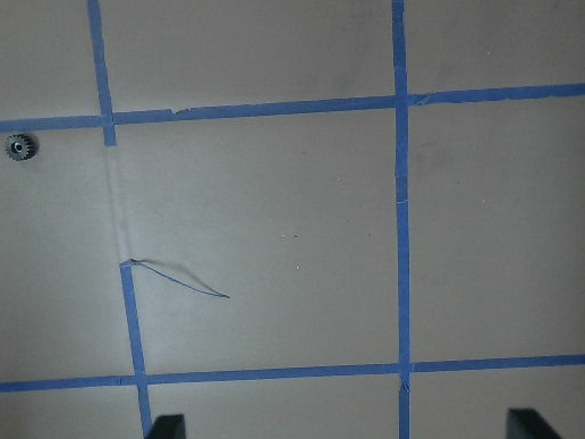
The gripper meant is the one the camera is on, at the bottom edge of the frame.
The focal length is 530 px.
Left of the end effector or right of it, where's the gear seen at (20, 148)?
left
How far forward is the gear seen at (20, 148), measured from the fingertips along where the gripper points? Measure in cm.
29.7
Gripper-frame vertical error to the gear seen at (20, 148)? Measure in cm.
up by 9.8
